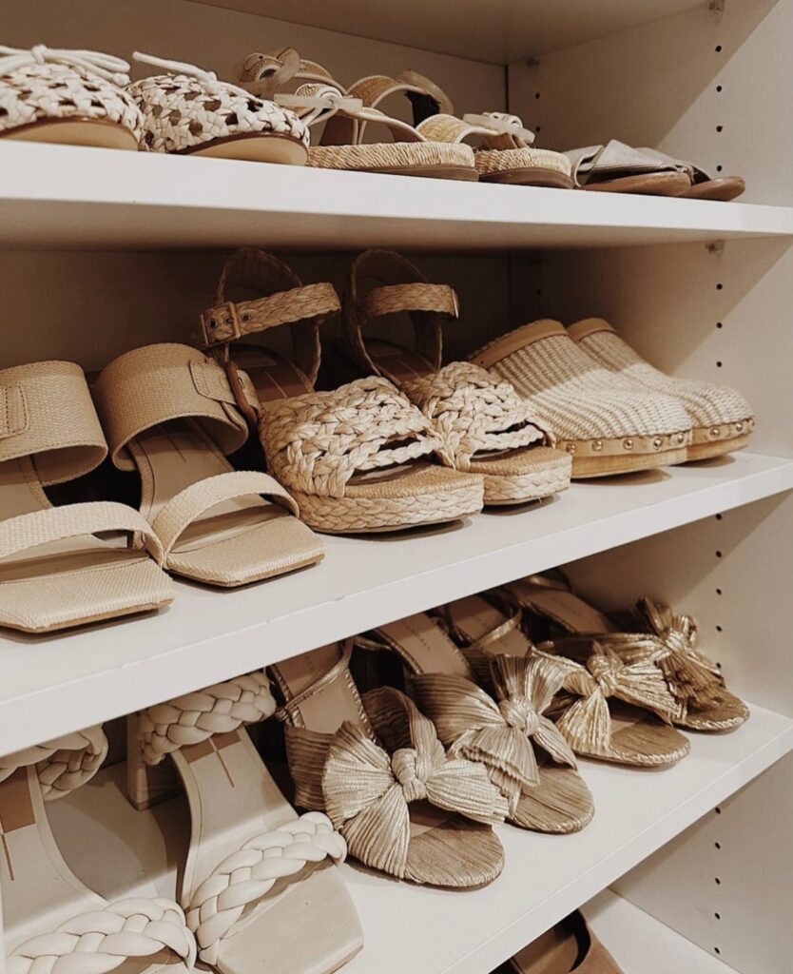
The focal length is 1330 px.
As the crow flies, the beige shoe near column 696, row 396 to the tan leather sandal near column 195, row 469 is 15.5 in.
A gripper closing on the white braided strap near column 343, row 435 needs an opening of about 2.6 in.
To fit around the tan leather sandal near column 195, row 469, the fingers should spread 3.7 in.
